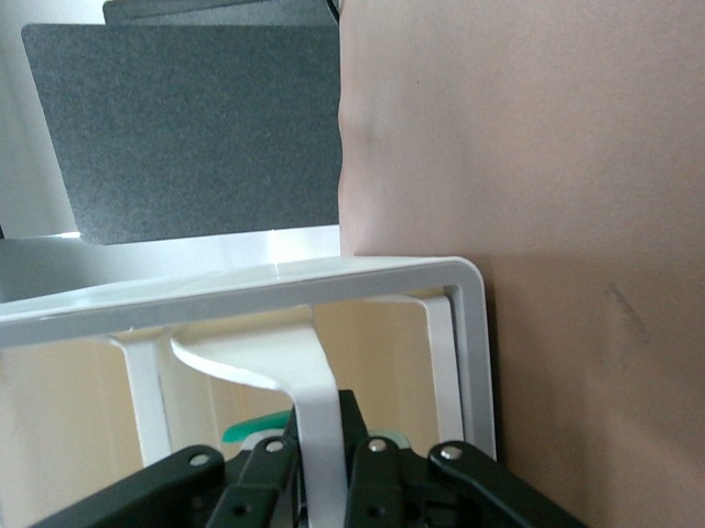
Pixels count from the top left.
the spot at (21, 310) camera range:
0.186 meters
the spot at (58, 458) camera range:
0.215 meters
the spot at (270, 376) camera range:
0.139 meters
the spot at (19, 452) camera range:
0.186 meters
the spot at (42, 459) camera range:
0.202 meters
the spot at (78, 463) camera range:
0.236 meters
